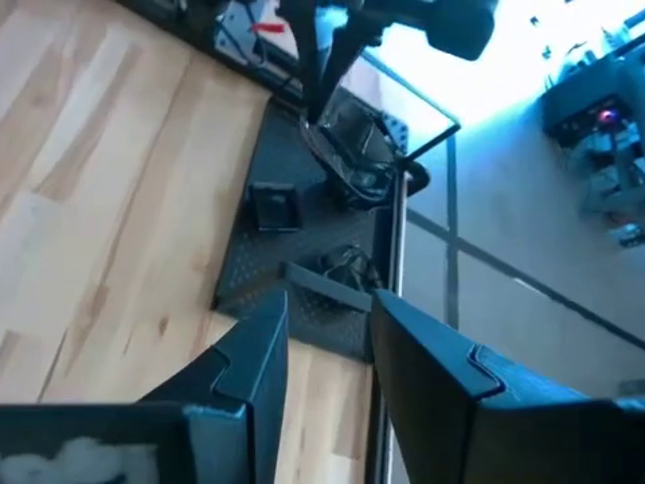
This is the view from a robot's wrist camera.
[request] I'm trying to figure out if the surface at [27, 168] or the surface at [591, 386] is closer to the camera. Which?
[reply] surface at [27, 168]
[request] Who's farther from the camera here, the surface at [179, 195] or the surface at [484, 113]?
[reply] surface at [484, 113]
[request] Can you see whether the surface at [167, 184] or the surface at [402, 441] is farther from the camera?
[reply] surface at [167, 184]
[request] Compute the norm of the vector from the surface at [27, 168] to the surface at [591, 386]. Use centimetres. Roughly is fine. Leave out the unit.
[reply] 289
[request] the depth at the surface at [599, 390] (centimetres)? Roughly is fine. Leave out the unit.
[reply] 255
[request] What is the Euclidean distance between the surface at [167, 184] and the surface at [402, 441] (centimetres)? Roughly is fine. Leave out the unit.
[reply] 46
